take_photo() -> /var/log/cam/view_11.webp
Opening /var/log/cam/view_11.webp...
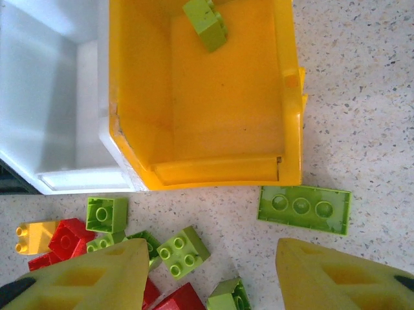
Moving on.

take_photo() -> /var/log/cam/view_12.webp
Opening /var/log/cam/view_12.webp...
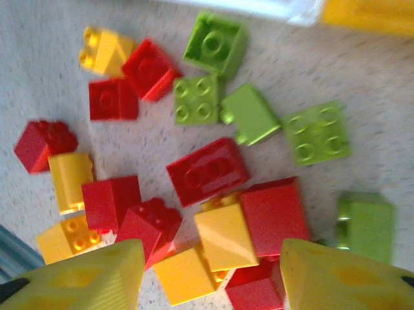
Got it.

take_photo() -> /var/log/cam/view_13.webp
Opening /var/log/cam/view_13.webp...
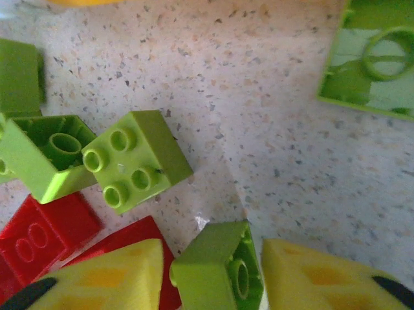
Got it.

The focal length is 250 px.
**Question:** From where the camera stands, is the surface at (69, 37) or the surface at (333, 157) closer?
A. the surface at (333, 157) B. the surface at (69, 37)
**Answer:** A. the surface at (333, 157)

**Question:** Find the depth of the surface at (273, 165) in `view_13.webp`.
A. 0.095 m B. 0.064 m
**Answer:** A. 0.095 m

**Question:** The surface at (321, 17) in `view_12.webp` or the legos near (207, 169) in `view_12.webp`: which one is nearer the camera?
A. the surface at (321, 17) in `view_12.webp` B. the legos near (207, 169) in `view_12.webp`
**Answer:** A. the surface at (321, 17) in `view_12.webp`

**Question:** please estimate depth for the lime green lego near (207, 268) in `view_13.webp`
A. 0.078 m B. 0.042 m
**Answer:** A. 0.078 m

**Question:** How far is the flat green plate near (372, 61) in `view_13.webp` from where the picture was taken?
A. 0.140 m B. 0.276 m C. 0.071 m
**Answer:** C. 0.071 m

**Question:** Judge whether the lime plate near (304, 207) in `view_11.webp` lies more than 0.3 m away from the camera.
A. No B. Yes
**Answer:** A. No

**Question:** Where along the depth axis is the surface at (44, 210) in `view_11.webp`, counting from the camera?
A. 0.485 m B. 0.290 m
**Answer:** B. 0.290 m

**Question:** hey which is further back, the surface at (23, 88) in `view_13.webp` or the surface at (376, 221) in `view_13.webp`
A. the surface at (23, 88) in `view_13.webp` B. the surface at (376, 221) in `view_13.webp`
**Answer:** A. the surface at (23, 88) in `view_13.webp`

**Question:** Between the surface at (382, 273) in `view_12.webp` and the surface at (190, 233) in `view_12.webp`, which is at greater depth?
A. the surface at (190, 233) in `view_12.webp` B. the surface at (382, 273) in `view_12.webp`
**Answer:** A. the surface at (190, 233) in `view_12.webp`

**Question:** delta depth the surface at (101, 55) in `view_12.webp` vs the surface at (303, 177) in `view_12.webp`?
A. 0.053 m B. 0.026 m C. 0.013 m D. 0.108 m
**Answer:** B. 0.026 m

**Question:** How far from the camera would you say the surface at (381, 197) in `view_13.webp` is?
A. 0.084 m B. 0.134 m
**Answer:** A. 0.084 m

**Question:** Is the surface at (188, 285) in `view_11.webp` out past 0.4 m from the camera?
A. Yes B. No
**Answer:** B. No

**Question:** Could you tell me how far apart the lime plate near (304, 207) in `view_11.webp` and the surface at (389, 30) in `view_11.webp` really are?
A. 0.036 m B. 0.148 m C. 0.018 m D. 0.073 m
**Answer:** B. 0.148 m

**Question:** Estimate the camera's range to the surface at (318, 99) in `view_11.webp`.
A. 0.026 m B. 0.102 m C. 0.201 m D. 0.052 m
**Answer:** C. 0.201 m

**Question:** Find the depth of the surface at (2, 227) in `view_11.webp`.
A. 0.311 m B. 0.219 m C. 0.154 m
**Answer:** A. 0.311 m

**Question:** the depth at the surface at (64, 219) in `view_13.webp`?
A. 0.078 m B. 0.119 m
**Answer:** B. 0.119 m

